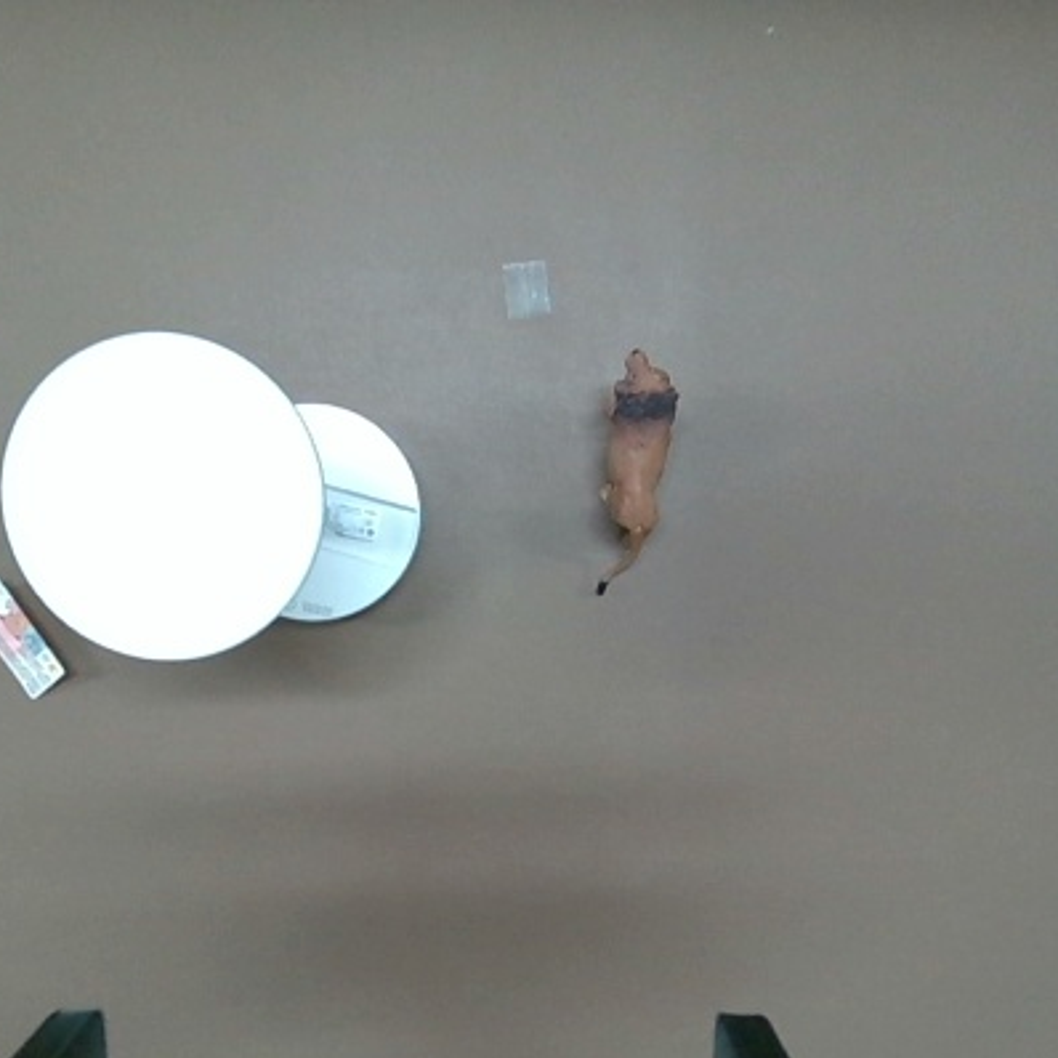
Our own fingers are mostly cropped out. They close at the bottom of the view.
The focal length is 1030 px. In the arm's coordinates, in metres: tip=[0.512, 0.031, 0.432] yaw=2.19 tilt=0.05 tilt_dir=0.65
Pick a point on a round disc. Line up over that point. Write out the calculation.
Round disc: pixel (158, 498)
Where the gripper would land: (460, 651)
Offset right in the image ≈ -0.103 m
Offset up in the image ≈ 0.090 m
Image right, in the arm's axes = (cos(yaw), sin(yaw)) = (cos(2.19), sin(2.19)) = (-0.580, 0.814)
Image up, in the arm's axes = (-sin(yaw), cos(yaw)) = (-0.814, -0.580)
Move = offset right * image right + offset up * image up = -0.103 * (-0.580, 0.814) + 0.090 * (-0.814, -0.580) = (-0.014, -0.136) m
Goal = tip + move = (0.512, 0.031) + (-0.014, -0.136) = (0.498, -0.105) m
Distance to move = sqrt((-0.014)^2 + (-0.136)^2) = 0.137 m
Lined up before the move (within 0.02 m)? 0.137 >= 0.02, so no
